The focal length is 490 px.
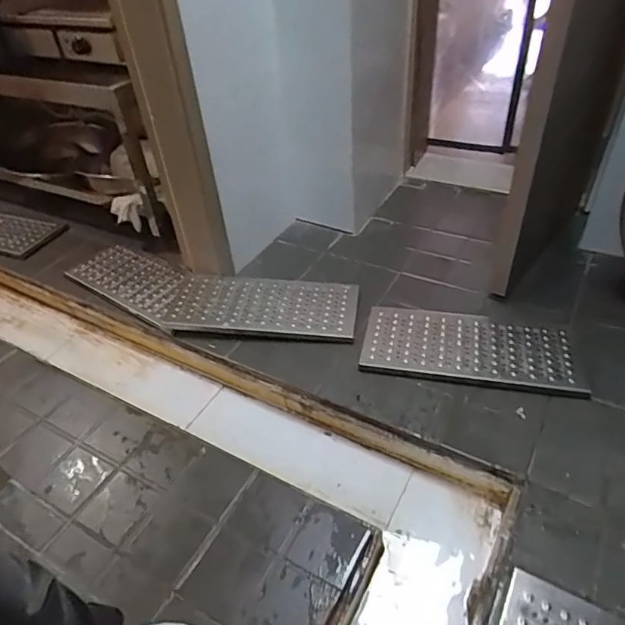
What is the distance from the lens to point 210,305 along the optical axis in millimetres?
1501

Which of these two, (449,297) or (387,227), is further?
(387,227)

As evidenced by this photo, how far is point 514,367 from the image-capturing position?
123.0 cm

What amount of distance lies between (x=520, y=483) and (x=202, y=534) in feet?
2.220

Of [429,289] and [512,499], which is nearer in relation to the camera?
[512,499]

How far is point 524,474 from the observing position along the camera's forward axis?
1.050 meters

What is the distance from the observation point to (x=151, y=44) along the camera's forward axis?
126.0cm

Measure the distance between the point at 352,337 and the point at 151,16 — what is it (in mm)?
961

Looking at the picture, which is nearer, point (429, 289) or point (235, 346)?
point (235, 346)

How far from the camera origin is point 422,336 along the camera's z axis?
4.381 feet

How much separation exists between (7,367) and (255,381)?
731 millimetres

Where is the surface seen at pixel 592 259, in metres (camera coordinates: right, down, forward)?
(0.862, -0.163, 1.510)

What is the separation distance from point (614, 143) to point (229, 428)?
1.429 m

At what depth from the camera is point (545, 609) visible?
2.729 ft

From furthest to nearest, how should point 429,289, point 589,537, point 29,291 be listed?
point 29,291 > point 429,289 > point 589,537

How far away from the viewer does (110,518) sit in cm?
105.7

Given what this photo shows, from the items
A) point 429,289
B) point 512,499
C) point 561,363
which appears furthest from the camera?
point 429,289

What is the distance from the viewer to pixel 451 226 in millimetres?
1780

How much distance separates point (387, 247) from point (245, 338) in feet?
2.057

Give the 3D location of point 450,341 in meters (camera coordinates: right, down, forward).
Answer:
(0.364, 0.077, 1.298)

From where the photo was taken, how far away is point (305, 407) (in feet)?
4.259

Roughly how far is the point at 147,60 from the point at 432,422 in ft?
3.821

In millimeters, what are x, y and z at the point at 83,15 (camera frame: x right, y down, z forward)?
(-684, -887, 1486)
